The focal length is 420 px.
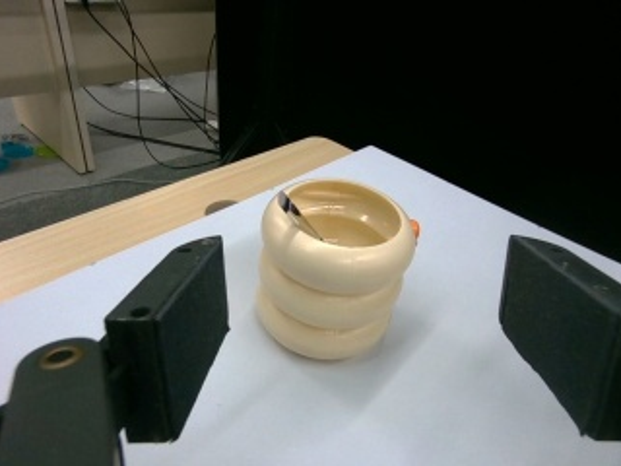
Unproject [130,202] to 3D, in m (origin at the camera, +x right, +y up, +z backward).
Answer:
(-0.188, 0.032, -0.452)

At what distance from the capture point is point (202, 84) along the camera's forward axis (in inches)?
86.75

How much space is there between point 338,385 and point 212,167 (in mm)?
1572

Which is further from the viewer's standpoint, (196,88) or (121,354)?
(196,88)

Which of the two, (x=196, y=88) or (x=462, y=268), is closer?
(x=462, y=268)

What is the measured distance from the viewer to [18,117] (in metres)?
1.848

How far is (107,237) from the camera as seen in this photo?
40.4cm

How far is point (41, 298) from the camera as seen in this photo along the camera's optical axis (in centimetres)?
30.8

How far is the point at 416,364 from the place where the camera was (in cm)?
30.7

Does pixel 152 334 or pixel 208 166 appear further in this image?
pixel 208 166

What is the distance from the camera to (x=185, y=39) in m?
1.572

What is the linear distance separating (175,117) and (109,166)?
0.518 metres

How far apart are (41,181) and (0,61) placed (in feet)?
1.406

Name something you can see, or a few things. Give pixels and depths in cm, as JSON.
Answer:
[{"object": "cup", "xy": [332, 266], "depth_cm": 24.1}]

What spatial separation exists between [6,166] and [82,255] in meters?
1.522

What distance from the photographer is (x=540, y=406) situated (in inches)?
11.45

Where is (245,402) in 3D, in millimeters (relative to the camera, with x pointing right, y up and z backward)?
(-41, -107, -266)

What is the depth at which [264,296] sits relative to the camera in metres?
0.298
